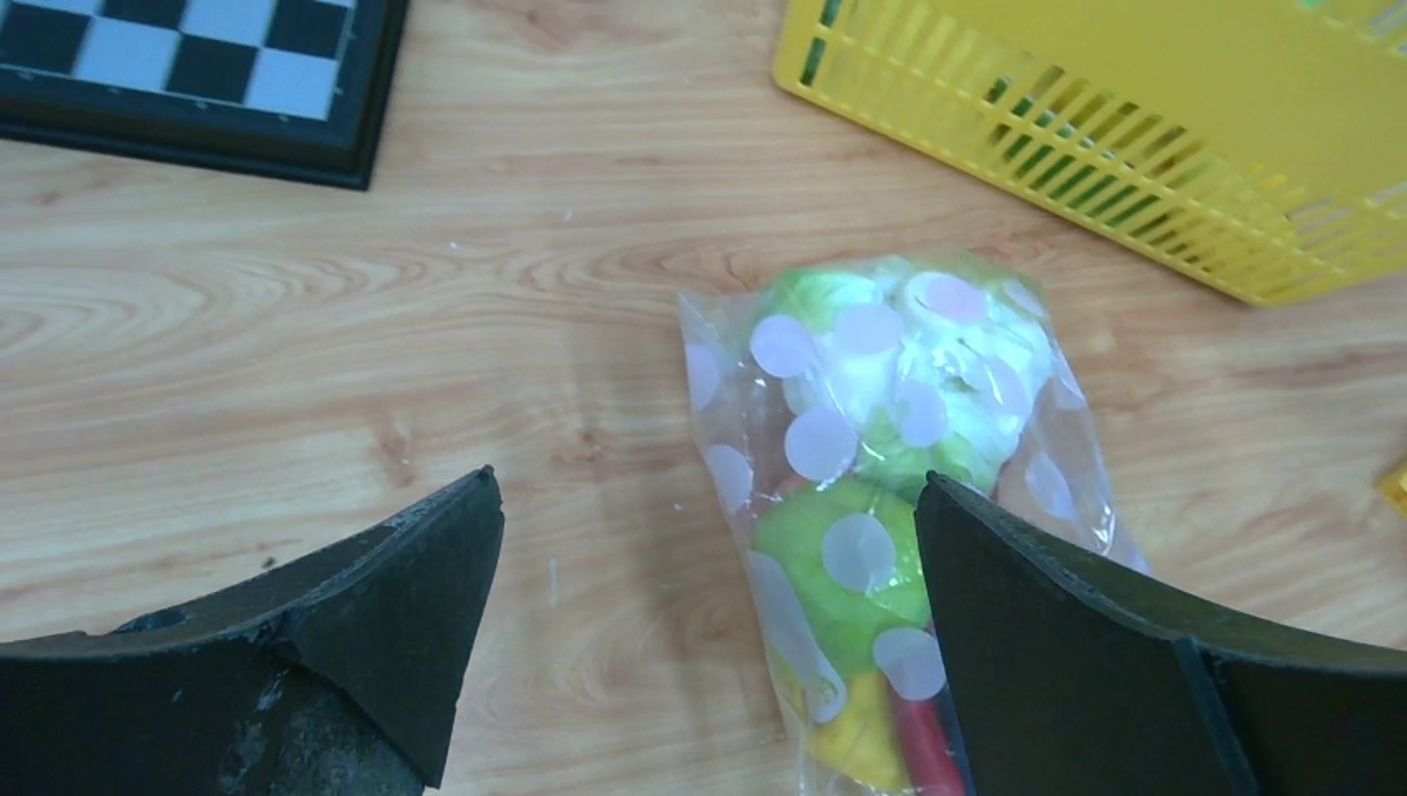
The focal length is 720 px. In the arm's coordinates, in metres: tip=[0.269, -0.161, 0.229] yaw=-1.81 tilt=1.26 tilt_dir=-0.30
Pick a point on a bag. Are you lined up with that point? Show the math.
Bag: at (881, 373)
Spot straight below the gripper: (624, 594)
Offset right in the image ≈ 0.084 m
Offset up in the image ≈ 0.072 m
Image right, in the arm's axes = (cos(yaw), sin(yaw)) = (cos(-1.81), sin(-1.81)) = (-0.237, -0.972)
Image up, in the arm's axes = (-sin(yaw), cos(yaw)) = (0.972, -0.237)
Move = offset right × image right + offset up × image up = 0.084 × (-0.237, -0.972) + 0.072 × (0.972, -0.237) = (0.050, -0.099) m
New position = tip + move = (0.269, -0.161) + (0.050, -0.099) = (0.319, -0.260) m
Length of the move = √(0.050² + (-0.099)²) = 0.111 m
Lined up (within 0.02 m)? 0.111 ≥ 0.02, so no
